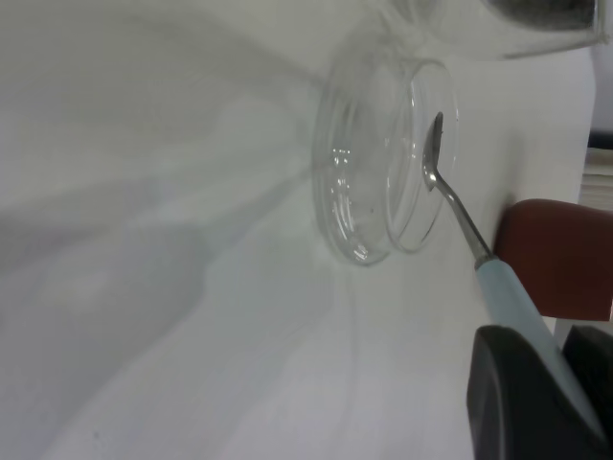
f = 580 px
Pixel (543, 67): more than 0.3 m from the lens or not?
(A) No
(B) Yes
(B) Yes
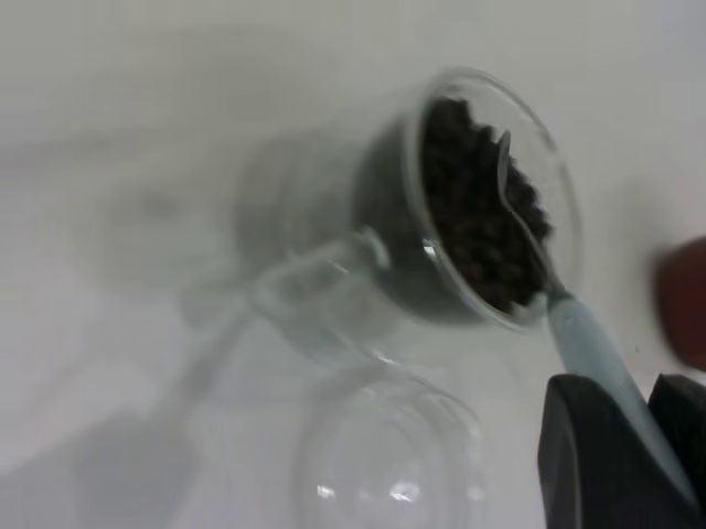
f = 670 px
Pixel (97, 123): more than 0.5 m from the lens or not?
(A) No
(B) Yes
(A) No
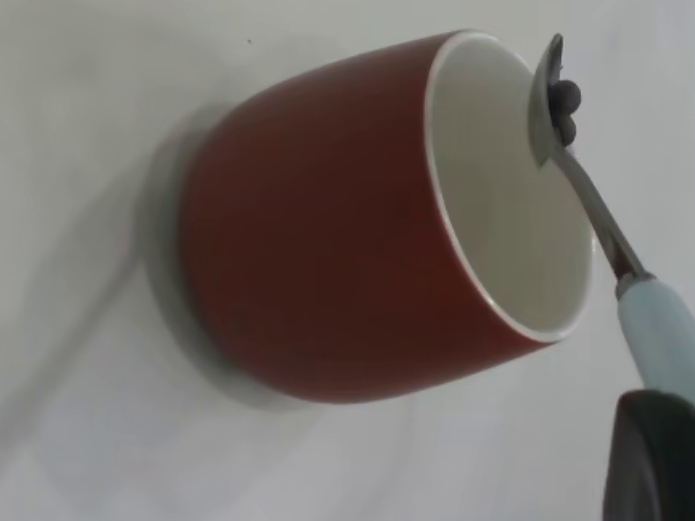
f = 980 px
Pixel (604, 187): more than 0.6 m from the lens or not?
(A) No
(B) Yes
(A) No
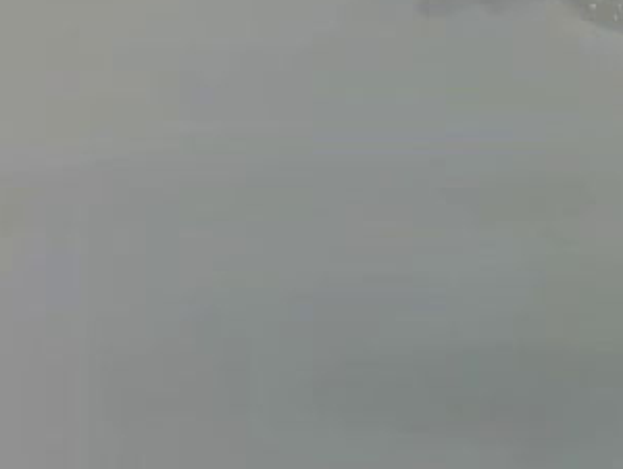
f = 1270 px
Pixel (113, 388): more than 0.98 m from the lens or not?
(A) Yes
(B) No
(B) No
